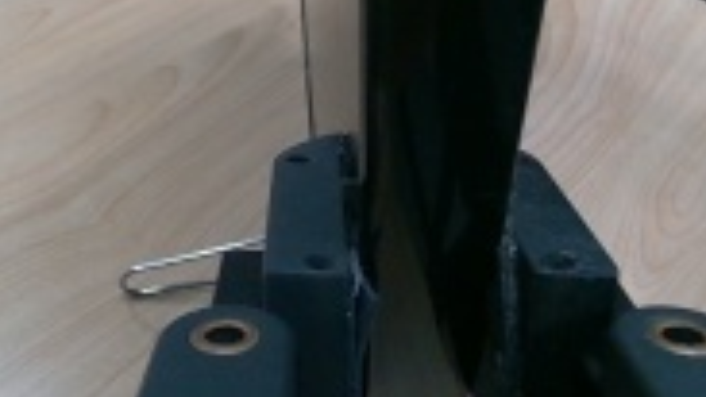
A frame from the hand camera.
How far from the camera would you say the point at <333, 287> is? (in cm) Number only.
8.0
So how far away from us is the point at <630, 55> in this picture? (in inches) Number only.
20.5
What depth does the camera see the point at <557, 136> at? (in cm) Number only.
43.6
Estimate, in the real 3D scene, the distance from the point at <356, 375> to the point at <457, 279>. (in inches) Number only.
0.5
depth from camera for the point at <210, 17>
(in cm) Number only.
41.6
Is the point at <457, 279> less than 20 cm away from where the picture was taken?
yes
